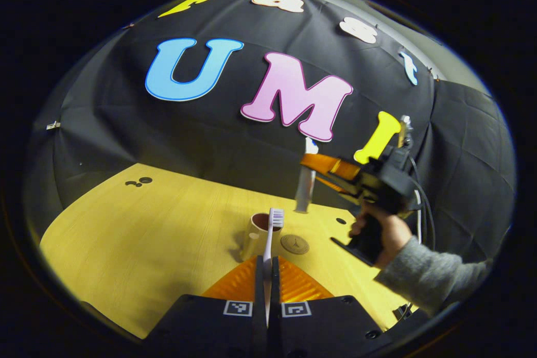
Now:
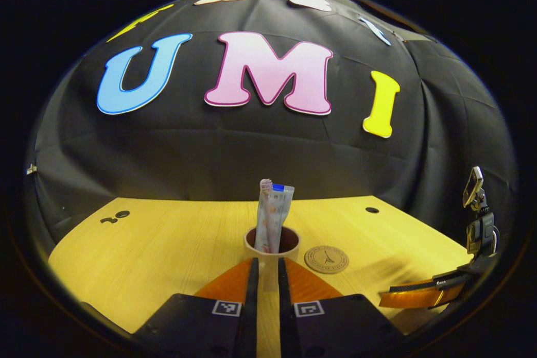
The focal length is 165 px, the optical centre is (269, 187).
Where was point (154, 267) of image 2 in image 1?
[179, 227]
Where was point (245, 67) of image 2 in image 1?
[278, 91]
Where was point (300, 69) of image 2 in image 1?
[319, 101]
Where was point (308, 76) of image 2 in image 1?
[323, 109]
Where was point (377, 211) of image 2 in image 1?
[344, 223]
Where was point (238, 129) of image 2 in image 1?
[258, 138]
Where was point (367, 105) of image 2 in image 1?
[364, 140]
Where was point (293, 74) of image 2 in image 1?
[312, 105]
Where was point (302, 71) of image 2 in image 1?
[320, 104]
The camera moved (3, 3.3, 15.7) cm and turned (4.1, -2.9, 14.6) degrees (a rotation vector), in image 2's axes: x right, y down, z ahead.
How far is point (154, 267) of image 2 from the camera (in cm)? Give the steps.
In image 1: (179, 227)
Lens distortion: too large to triangulate
Depth ≈ 20.3 cm
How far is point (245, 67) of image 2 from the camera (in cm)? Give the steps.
In image 1: (278, 91)
Lens distortion: too large to triangulate
Depth ≈ 31.6 cm
